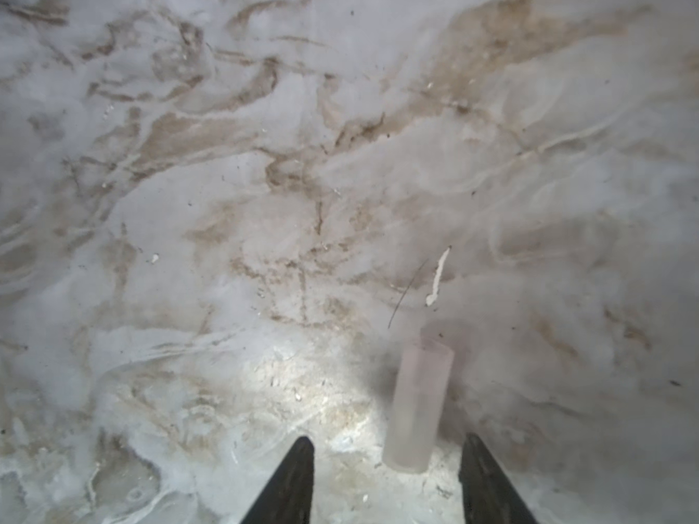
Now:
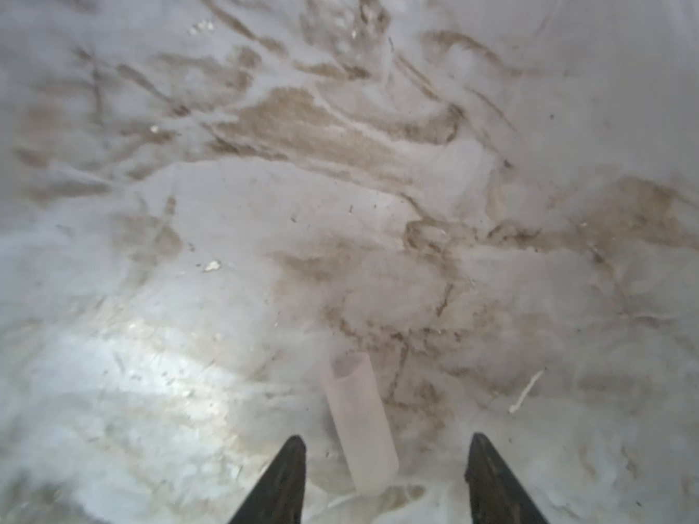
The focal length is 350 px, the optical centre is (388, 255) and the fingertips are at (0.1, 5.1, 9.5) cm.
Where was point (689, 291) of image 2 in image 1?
[613, 85]
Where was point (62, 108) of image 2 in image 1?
[64, 197]
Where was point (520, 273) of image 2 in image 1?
[380, 164]
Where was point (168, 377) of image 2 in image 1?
[153, 345]
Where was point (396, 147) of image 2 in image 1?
[237, 115]
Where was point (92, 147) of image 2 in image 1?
[81, 212]
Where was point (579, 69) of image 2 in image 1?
out of view
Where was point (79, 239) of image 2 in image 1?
[89, 269]
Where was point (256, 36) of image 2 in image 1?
[134, 97]
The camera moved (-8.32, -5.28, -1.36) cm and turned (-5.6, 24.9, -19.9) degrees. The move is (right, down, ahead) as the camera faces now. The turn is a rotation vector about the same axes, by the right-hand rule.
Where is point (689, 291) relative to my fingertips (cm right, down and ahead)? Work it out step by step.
In image 1: (613, 85)
Lens distortion: small
Corrected for the turn = (613, 85) rotated by (5.6, -24.9, 19.9) degrees = (484, 128)
Disparity in x = 484 - 689 = -205 px
Pixels from centre = 484 - 388 = 96 px
Depth = (focal length * move right - pixels from centre * move ahead) / disparity = (350 * (-8.32) - 96 * (-1.36)) / (-205) = (-2912 - (-130.56)) / (-205) = -2781.44 / (-205) = 13.6 cm
Right of the camera = (x - centre x) * depth / focal length = (689 - 388) * 13.6 / 350 = 11.7 cm
Down from the camera = (y - centre y) * depth / focal length = (291 - 255) * 13.6 / 350 = 1.4 cm
Offset = (right, down, depth) - fingertips = (11.7, 1.4, 13.6) - (0.1, 5.1, 9.5) = (11.6, -3.7, 4.1) cm
Would the fingertips close on that exact spot? no
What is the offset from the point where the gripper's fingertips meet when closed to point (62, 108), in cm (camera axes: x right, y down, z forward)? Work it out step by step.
In image 1: (64, 197)
Lens distortion: small
Corrected for the turn = (64, 197) rotated by (5.6, -24.9, 19.9) degrees = (-393, -167)
Disparity in x = -393 - 62 = -455 px
Pixels from centre = -393 - 388 = -781 px
Depth = (focal length * move right - pixels from centre * move ahead) / disparity = (350 * (-8.32) - (-781) * (-1.36)) / (-455) = (-2912 - 1062.16) / (-455) = -3974.16 / (-455) = 8.7 cm
Right of the camera ≈ -8.1 cm
Down from the camera ≈ -3.4 cm
Offset = (right, down, depth) - fingertips = (-8.1, -3.4, 8.7) - (0.1, 5.1, 9.5) = (-8.2, -8.5, -0.8) cm
Would the fingertips close on that exact spot? no
